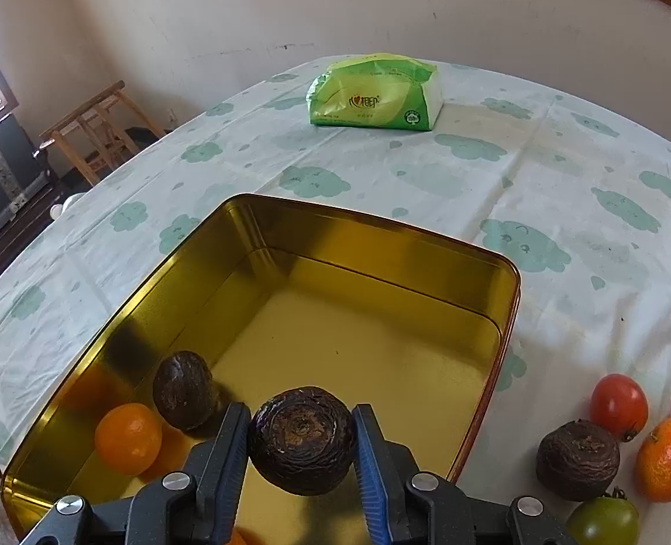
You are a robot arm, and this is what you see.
the green tissue pack at (375, 93) ↔ the dark wrinkled passion fruit at (183, 389) distance ... 322 mm
more remote of the dark wrinkled passion fruit at (183, 389) and the green tissue pack at (375, 93) ... the green tissue pack
the surface at (575, 442) vs the surface at (537, 279) farther ... the surface at (537, 279)
camera proximity the surface at (33, 147) vs the surface at (205, 309) ... the surface at (205, 309)
distance camera to the surface at (490, 260) ... 154 mm
the surface at (477, 126) distance from viewpoint ... 342 mm
the surface at (406, 385) depth estimate ... 169 mm
